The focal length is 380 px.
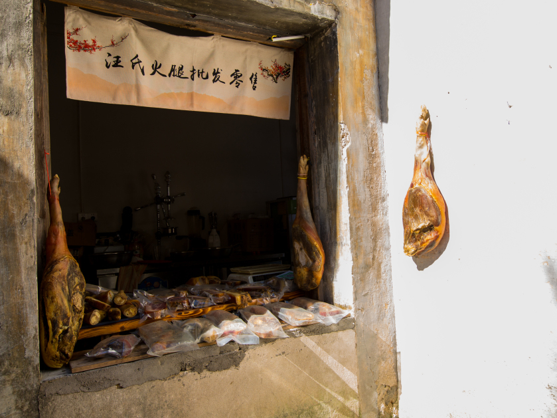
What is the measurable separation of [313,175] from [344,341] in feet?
4.50

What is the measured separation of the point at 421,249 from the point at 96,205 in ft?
22.2

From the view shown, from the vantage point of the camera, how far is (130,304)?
268 centimetres

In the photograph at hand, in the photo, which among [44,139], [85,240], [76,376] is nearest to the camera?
[76,376]

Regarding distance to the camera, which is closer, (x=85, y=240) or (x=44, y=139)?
(x=44, y=139)

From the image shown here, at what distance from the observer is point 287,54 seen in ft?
11.6

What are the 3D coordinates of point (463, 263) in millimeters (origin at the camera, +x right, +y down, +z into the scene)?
(1269, 372, 2702)

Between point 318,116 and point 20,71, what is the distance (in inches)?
85.8

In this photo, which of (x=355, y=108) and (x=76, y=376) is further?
(x=355, y=108)

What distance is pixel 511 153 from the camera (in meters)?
2.38

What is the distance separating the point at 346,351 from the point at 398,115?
1.89 m

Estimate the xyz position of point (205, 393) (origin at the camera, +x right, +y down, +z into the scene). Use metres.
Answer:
(-0.46, 1.14, 2.35)

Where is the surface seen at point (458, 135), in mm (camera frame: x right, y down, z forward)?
(1243, -515, 2693)

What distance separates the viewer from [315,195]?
331 centimetres

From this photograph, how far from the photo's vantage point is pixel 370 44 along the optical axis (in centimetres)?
322

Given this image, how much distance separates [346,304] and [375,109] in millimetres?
1613

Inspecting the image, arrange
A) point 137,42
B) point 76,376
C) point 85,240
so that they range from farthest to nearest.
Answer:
point 85,240
point 137,42
point 76,376

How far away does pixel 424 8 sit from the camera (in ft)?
9.43

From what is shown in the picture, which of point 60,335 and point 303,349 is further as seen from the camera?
point 303,349

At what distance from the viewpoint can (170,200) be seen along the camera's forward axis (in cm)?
797

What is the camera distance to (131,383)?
214 centimetres

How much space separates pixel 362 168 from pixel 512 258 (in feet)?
3.91

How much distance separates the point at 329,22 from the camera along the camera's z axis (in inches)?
120
